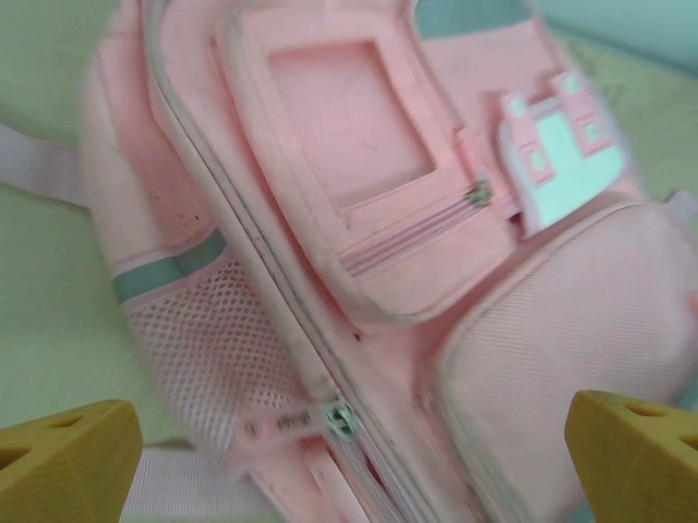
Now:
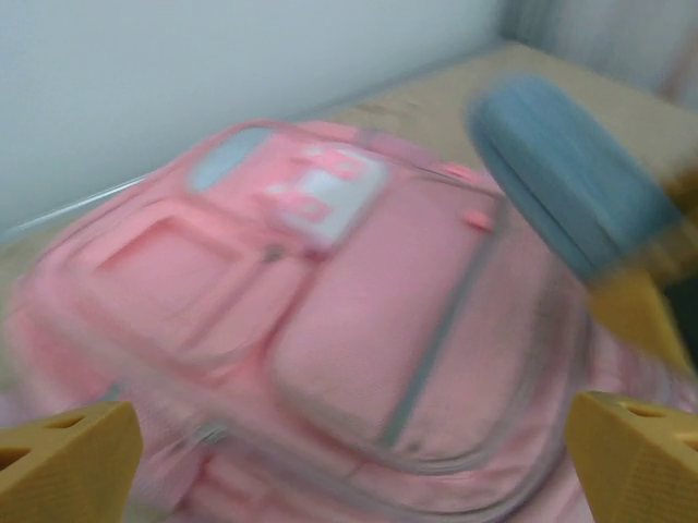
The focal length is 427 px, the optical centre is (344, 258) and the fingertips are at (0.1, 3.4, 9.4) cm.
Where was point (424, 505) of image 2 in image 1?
out of view
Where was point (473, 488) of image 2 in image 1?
out of view
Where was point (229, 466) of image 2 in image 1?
[335, 468]
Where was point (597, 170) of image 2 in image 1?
out of view
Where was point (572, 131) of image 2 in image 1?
out of view
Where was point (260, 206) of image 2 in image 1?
[490, 118]
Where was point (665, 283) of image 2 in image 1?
out of view
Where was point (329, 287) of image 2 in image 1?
[536, 292]
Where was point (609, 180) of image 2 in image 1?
out of view
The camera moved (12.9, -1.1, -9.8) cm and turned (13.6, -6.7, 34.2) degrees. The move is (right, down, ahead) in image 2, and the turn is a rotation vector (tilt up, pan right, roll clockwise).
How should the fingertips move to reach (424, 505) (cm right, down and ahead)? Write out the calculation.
Same point in image 1: out of view, so can't triangulate
Depth ≈ 20.9 cm
Right of the camera = (x - centre x) * depth / focal length = (424 - 344) * 20.9 / 427 = 3.9 cm
Down from the camera = (y - centre y) * depth / focal length = (505 - 258) * 20.9 / 427 = 12.1 cm
From the fingertips = (right, down, depth) - fingertips = (3.9, 12.1, 20.9) - (0.1, 3.4, 9.4) = (3.8, 8.7, 11.5) cm
Between the fingers? no
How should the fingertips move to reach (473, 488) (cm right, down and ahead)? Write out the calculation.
Same point in image 1: out of view, so can't triangulate
Depth ≈ 21.2 cm
Right of the camera ≈ 6.5 cm
Down from the camera ≈ 11.6 cm
From the fingertips = (right, down, depth) - fingertips = (6.5, 11.6, 21.2) - (0.1, 3.4, 9.4) = (6.4, 8.2, 11.8) cm
Between the fingers? no
